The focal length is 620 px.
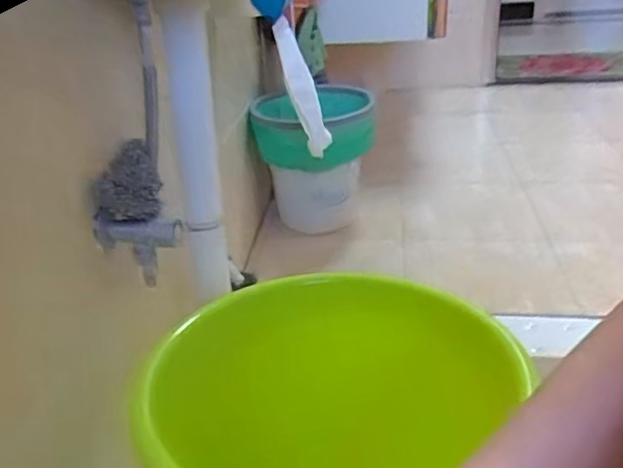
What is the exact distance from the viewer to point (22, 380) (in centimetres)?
55.1

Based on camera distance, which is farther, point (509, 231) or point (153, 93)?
point (509, 231)

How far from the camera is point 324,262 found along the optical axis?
1.361 m

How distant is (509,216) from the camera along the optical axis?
134.3cm

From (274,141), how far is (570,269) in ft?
2.025

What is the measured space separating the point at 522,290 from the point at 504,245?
154 mm

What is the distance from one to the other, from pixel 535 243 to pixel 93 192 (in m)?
0.953

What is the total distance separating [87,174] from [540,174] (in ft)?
4.228

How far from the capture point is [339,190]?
1275mm

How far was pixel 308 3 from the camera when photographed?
133.9 cm

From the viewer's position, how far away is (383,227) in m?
1.384

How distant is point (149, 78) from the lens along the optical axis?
23.43 inches

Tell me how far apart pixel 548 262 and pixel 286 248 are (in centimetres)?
52.0

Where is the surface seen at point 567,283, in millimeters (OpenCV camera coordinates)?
(467, 91, 1142)

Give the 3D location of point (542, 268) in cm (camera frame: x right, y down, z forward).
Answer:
(43.6, 6.4, 118.2)

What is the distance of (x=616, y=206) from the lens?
1.397 meters

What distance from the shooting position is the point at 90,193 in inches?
22.54

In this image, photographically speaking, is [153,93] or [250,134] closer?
[153,93]

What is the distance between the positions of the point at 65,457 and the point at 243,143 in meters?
0.781

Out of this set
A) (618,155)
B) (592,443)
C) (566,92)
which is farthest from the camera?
(566,92)

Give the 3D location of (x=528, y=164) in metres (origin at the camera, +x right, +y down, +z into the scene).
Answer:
(0.574, -0.185, 1.649)

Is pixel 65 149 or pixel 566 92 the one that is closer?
pixel 65 149

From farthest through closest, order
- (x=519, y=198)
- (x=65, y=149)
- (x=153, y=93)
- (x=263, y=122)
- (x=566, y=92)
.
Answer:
(x=566, y=92) → (x=519, y=198) → (x=263, y=122) → (x=153, y=93) → (x=65, y=149)
